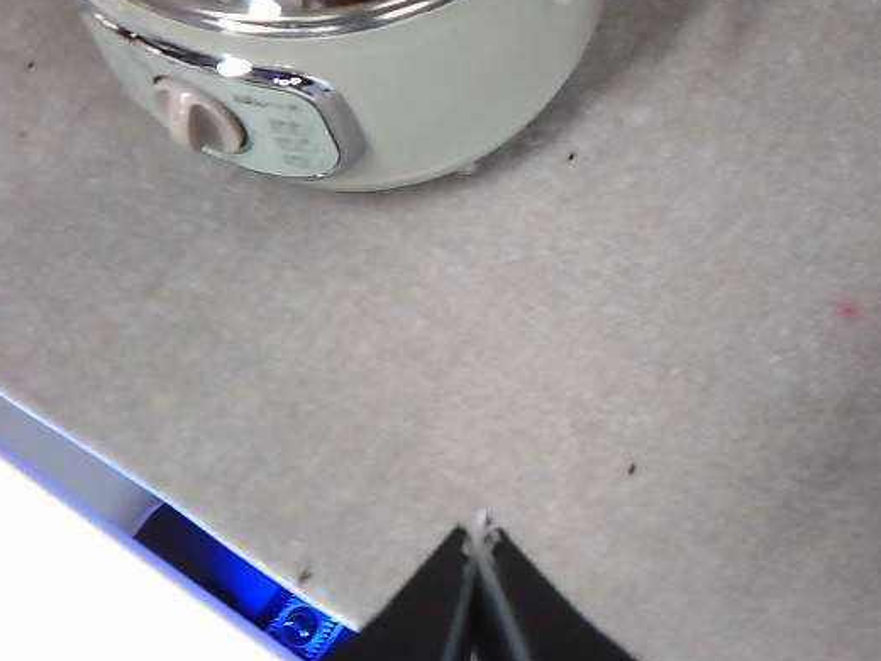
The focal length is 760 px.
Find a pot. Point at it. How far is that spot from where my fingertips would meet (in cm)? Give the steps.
Where the fingertips would meet: at (490, 579), depth ≈ 12.3 cm
Pot: at (439, 94), depth ≈ 31.7 cm
Ahead = object depth − fingertip depth = 31.7 − 12.3 = 19.4 cm
Right of the fingertips ≈ -2.0 cm
Down from the fingertips ≈ -15.5 cm
Total distance = √(ahead² + right² + down²) = √(19.4² + (-2.0)² + (-15.5)²) = 24.9 cm
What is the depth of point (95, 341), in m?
0.391
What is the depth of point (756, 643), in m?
0.349
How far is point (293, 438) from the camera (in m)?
0.377
